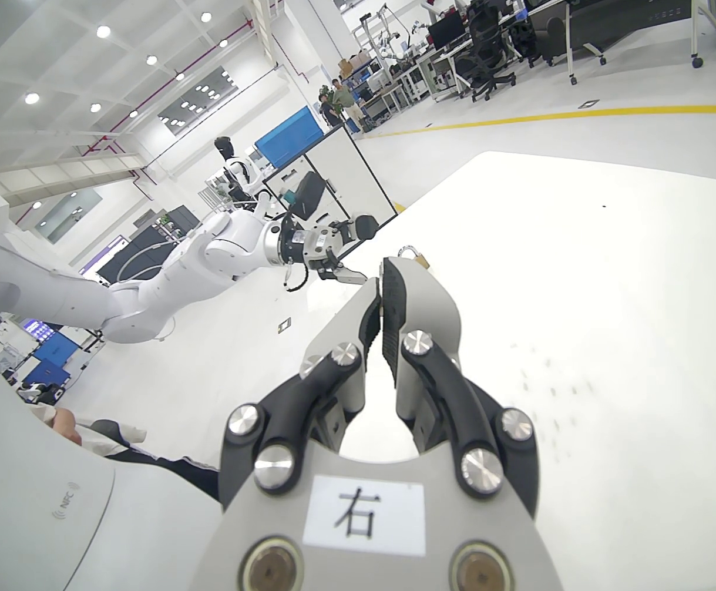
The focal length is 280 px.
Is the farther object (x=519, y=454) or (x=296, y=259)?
(x=296, y=259)

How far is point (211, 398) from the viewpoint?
8.004 ft

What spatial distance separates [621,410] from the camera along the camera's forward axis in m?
0.210

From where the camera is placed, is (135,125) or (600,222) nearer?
(600,222)

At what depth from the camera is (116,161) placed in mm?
5321

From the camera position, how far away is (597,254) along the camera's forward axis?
12.13 inches

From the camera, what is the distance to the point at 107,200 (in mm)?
5507

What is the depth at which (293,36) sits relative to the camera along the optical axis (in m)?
5.127

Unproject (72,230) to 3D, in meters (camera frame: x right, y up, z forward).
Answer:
(-5.815, 1.298, 5.386)

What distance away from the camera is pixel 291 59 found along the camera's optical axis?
210.07 inches

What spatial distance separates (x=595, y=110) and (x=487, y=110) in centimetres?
161.2

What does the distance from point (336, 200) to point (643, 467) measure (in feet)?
6.914

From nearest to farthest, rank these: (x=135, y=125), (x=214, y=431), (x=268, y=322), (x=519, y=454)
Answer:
(x=519, y=454), (x=214, y=431), (x=268, y=322), (x=135, y=125)

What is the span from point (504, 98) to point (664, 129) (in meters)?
2.265

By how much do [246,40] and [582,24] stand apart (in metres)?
6.016

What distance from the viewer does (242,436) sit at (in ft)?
0.235

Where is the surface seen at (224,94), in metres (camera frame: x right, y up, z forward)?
(-2.791, 4.181, 5.474)

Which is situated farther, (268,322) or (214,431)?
(268,322)

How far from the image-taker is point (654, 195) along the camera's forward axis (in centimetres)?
30.6

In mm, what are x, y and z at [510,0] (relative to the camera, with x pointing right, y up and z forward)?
(2028, 3927, 3139)

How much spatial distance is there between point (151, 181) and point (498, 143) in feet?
21.822

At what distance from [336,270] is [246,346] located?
2520 mm

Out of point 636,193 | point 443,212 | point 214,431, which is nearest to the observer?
point 636,193
